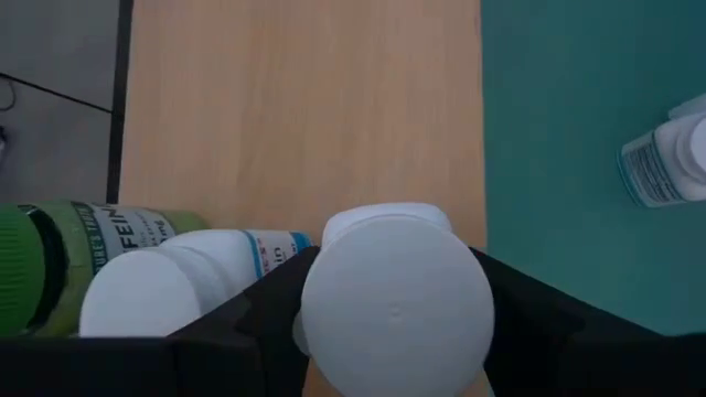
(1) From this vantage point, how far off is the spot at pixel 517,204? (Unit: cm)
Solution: 27.9 centimeters
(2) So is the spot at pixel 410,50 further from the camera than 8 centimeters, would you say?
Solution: yep
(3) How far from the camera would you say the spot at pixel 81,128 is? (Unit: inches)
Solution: 59.9 inches
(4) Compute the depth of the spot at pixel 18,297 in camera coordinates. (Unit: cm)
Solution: 9.6 centimeters
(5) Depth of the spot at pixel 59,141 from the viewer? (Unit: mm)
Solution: 1547 millimeters
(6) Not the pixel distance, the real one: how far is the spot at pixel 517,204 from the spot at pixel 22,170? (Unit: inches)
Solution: 82.5 inches
